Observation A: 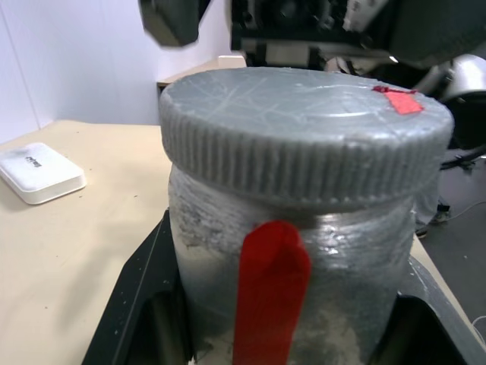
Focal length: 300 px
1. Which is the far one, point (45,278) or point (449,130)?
Point (45,278).
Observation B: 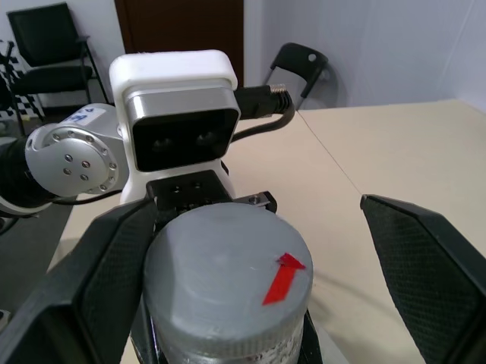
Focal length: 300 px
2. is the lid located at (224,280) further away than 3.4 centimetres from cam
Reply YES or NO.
YES.
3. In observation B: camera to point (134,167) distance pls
14.1 centimetres.
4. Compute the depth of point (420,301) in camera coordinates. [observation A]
5.9 centimetres.
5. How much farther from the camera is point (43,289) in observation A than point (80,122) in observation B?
5.5 centimetres.
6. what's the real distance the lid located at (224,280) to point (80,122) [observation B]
17.5 centimetres.
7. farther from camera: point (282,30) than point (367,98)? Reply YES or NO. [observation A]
YES.
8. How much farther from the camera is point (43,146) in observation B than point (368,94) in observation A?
13.4 centimetres.
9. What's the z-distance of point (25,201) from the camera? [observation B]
22.8 centimetres.
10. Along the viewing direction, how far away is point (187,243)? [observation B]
8.3 centimetres.
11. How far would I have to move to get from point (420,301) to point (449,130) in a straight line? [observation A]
3.4 centimetres.
